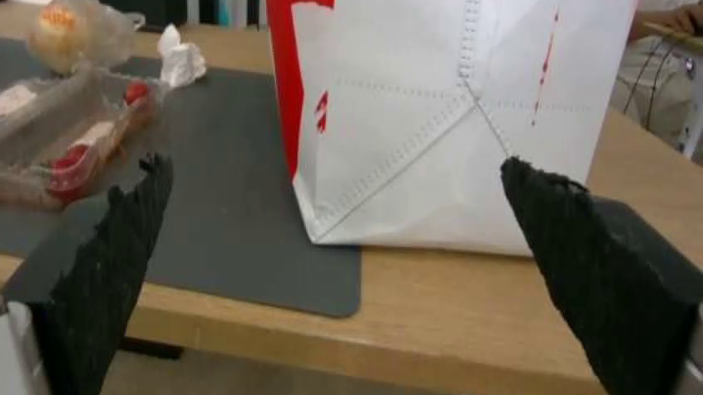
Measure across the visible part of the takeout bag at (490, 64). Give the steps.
True size ≈ 24.4 cm
Opposite edges: (274, 64), (619, 64)
Size in the image = 619 - 274 = 345 px
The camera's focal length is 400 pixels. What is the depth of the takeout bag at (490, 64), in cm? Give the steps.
Depth = focal length * true size / size in the image = 400 * 24.4 / 345 = 28.3 cm
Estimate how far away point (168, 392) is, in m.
1.14
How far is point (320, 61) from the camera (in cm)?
27.2
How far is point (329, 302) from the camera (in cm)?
27.0
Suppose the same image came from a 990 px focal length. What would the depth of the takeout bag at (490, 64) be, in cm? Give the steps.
Depth = focal length * true size / size in the image = 990 * 24.4 / 345 = 70.0 cm
